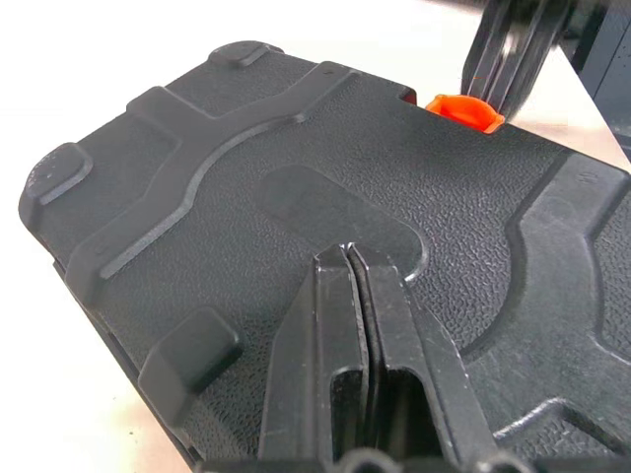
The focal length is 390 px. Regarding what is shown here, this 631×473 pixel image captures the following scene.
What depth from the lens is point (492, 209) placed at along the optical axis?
11.1cm

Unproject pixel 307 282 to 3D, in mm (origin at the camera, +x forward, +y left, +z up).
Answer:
(79, 1, -9)

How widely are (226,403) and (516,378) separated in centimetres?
6.4

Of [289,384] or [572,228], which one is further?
[572,228]

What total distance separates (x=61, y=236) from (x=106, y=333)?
0.146ft

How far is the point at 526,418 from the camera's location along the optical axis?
0.256 ft

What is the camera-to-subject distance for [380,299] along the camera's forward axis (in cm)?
7.1

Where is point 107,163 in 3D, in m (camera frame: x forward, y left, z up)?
(0.155, 0.082, 0.030)

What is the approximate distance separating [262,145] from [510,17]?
0.109 m

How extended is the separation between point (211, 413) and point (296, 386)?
43 mm

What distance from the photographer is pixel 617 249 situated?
10.0cm

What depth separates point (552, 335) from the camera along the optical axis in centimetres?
8.7

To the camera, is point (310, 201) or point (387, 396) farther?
point (310, 201)

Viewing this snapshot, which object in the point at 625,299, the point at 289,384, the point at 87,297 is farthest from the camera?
the point at 87,297

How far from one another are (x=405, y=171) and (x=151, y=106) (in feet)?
0.381

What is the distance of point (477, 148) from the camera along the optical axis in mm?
126

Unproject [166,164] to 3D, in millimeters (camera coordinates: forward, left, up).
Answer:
(147, 55, 28)

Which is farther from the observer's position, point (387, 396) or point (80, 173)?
point (80, 173)

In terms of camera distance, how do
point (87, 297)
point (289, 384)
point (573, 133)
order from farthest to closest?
point (573, 133), point (87, 297), point (289, 384)

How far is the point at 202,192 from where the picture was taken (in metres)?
0.132

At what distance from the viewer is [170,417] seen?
0.308ft

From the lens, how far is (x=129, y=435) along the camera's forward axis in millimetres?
130

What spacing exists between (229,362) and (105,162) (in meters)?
0.106
